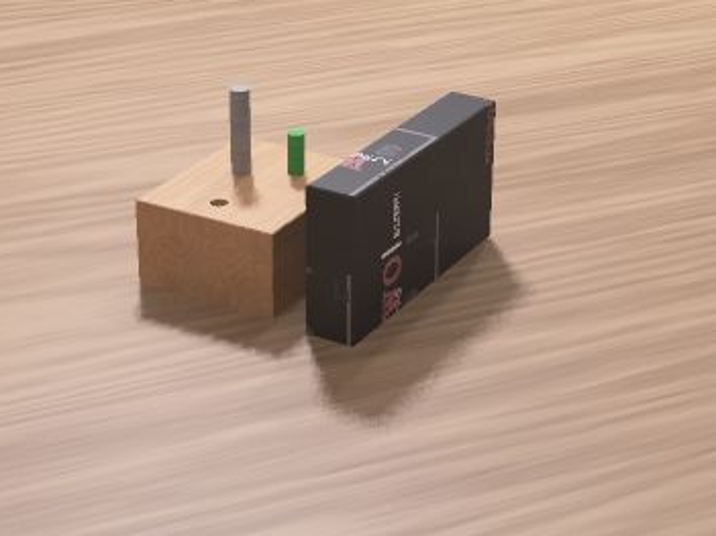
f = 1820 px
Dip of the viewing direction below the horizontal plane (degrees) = 27
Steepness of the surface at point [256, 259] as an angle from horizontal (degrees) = 90
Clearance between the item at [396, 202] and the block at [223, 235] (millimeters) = 18
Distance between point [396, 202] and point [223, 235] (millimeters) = 71
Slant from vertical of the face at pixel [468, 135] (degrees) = 1
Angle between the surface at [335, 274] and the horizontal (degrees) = 90
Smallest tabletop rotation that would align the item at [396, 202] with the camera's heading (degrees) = 30
